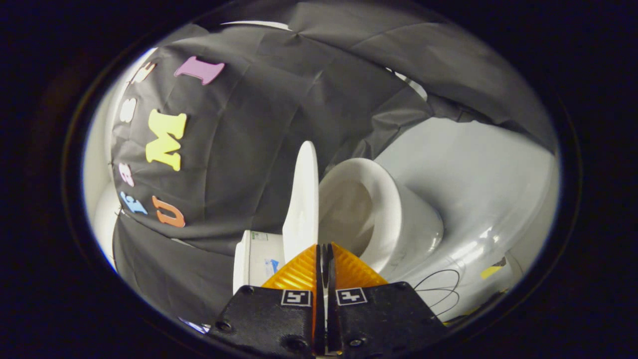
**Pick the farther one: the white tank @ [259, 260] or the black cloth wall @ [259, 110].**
black cloth wall

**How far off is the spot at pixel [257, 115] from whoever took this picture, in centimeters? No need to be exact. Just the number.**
73

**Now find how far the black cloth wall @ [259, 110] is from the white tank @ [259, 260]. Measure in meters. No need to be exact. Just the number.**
0.79

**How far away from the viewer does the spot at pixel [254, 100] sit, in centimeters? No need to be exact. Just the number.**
68

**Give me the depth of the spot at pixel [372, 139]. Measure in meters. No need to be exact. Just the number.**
0.97

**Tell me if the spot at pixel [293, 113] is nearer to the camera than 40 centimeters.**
no

